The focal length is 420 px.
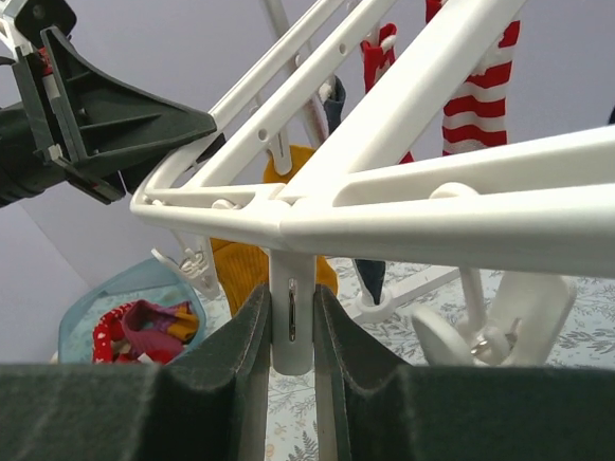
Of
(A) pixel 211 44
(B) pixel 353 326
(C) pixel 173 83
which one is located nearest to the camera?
(B) pixel 353 326

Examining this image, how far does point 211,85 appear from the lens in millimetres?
678

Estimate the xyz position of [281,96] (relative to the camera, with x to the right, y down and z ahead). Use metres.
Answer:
(-0.014, -0.070, 0.219)

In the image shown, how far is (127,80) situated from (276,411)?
0.580 metres

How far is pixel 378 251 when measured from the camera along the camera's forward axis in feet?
0.307

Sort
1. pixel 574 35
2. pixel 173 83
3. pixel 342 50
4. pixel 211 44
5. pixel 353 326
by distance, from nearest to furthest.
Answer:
pixel 353 326, pixel 342 50, pixel 574 35, pixel 211 44, pixel 173 83

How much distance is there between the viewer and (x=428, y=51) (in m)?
0.146

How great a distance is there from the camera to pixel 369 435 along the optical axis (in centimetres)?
4.6

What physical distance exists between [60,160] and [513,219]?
24.5cm

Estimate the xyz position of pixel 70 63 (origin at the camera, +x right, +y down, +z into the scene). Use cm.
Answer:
(-15.0, -10.5, 26.0)

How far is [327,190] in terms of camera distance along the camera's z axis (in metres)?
0.114

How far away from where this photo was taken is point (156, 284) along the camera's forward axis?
2.982 feet

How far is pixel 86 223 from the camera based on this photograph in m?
0.902

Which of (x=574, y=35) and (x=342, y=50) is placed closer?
(x=342, y=50)

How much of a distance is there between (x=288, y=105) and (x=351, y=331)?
0.502ft

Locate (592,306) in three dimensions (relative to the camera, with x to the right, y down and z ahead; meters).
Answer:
(0.367, 0.098, 0.535)

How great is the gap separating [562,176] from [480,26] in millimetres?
104

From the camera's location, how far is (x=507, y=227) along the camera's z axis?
0.220 feet

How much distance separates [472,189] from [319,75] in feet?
0.562

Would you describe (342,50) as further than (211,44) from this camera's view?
No

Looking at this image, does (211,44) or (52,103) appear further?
(211,44)

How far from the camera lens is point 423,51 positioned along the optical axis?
0.484ft

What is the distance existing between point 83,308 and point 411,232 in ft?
3.504
